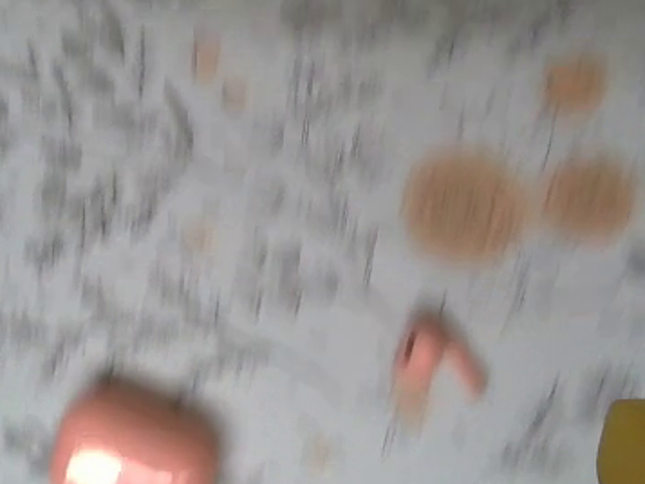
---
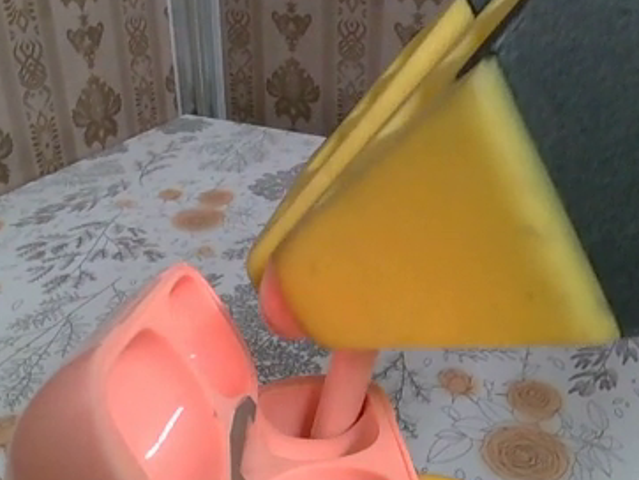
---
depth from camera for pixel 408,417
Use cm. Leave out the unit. 33
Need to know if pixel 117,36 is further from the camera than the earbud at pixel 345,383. Yes
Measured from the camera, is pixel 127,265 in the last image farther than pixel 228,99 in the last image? No
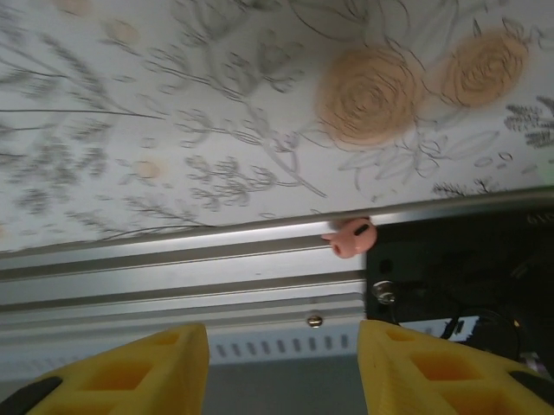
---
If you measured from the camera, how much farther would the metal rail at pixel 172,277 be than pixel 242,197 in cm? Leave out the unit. 4
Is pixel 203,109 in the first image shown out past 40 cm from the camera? No
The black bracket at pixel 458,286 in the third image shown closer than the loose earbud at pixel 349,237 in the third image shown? No
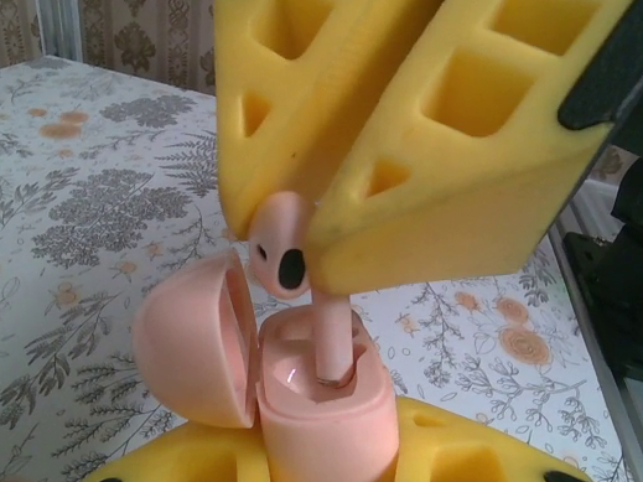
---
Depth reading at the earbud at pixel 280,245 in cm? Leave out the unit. 6
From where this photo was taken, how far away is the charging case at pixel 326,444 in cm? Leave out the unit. 6
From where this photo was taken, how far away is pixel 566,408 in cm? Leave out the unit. 32
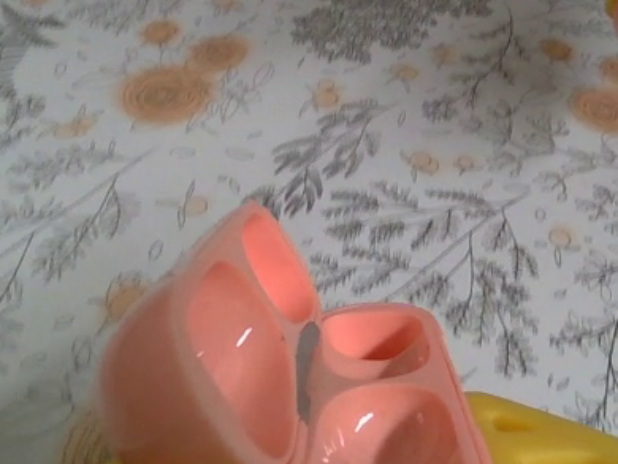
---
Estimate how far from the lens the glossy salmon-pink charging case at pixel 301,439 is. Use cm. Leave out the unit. 7
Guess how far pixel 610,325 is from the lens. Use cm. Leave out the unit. 22
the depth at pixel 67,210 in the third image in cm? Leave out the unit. 16
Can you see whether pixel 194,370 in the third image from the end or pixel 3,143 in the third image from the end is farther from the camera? pixel 3,143 in the third image from the end
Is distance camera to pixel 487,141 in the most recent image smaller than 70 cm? Yes
